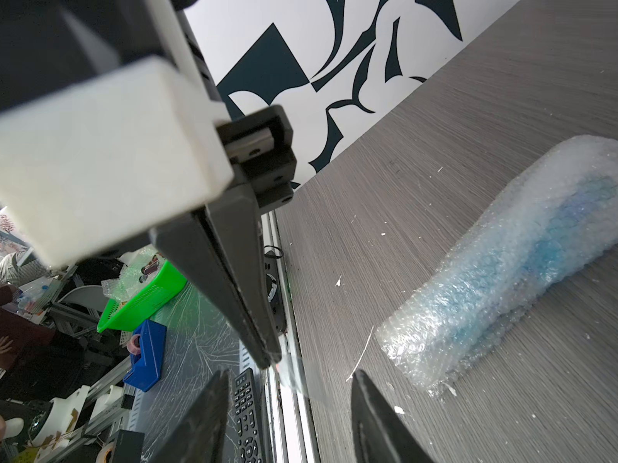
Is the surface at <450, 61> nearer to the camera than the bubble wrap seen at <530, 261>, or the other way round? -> bubble wrap seen at <530, 261>
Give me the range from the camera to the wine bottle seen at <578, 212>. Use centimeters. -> 25.6
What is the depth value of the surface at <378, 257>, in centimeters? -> 43.4
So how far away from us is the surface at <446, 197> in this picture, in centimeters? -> 41.6
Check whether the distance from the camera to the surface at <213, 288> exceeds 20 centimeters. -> no
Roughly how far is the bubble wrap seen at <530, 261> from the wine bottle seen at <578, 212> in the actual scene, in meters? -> 0.062
